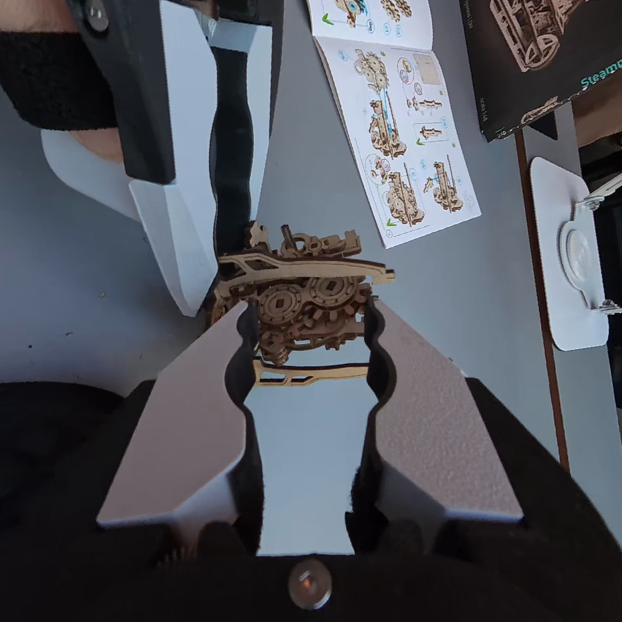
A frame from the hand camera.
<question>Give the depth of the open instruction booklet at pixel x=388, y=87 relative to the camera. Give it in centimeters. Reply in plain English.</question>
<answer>The z-distance from the camera to the open instruction booklet at pixel x=388, y=87 is 29.4 centimeters.</answer>
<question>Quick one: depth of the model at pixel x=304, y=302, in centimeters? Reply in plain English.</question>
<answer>The camera's distance to the model at pixel x=304, y=302 comes out to 14.3 centimeters.</answer>
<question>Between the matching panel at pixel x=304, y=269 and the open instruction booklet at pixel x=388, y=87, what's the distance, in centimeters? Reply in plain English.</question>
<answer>The matching panel at pixel x=304, y=269 and the open instruction booklet at pixel x=388, y=87 sit about 23.0 centimeters from each other.</answer>
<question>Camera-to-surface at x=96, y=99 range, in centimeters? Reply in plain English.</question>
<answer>From the look of it, the surface at x=96, y=99 is 10.0 centimeters from the camera.</answer>
